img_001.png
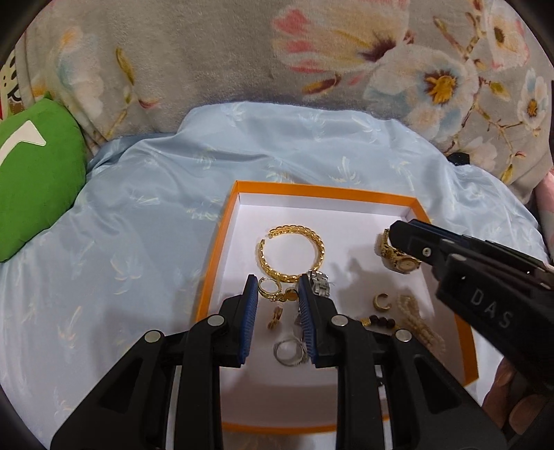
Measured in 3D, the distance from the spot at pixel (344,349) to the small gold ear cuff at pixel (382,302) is 116 mm.
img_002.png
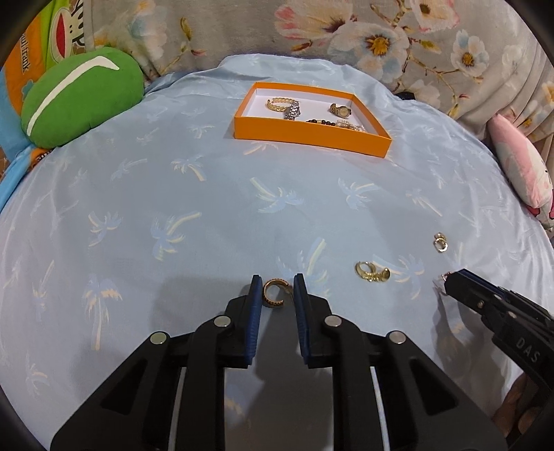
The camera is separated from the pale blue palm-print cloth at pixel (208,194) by 180 mm.
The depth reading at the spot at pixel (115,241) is 137 mm.
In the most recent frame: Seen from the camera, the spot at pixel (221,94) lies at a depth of 365 mm.
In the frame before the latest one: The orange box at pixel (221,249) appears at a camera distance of 165 mm.
